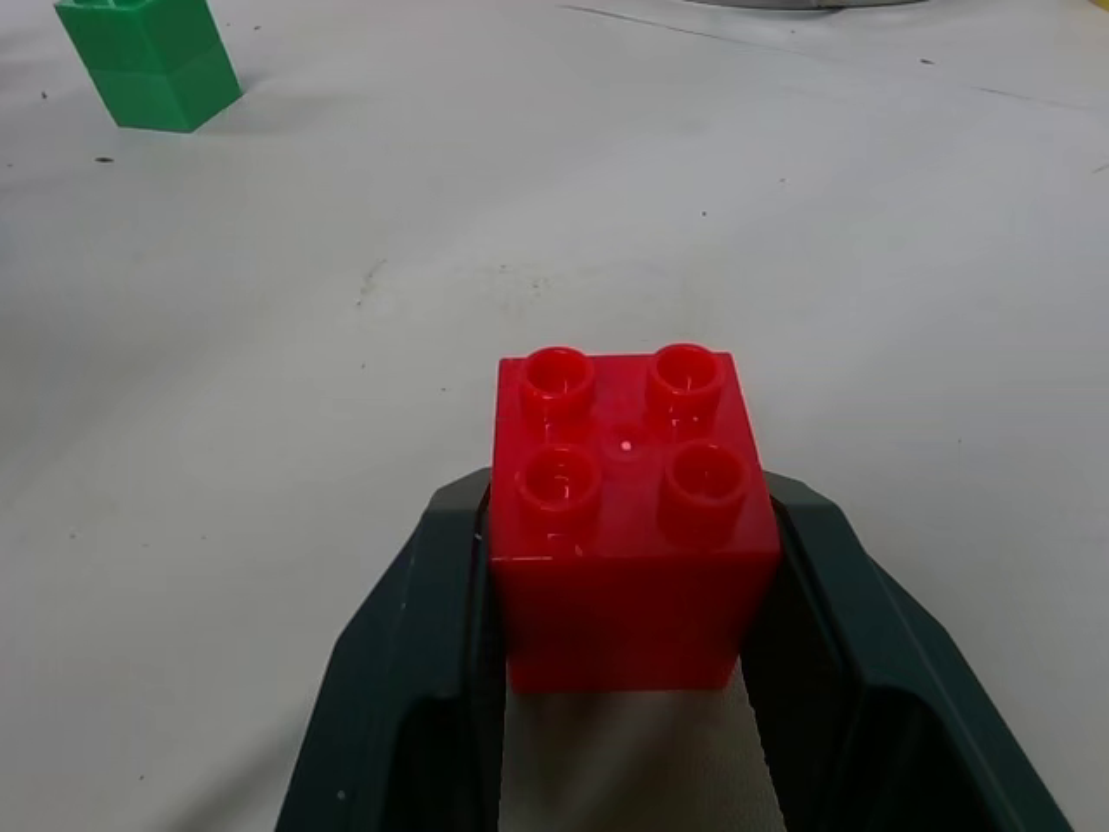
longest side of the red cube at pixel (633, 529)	4 cm
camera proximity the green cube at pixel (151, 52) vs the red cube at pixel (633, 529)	The red cube
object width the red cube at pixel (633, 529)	3 cm
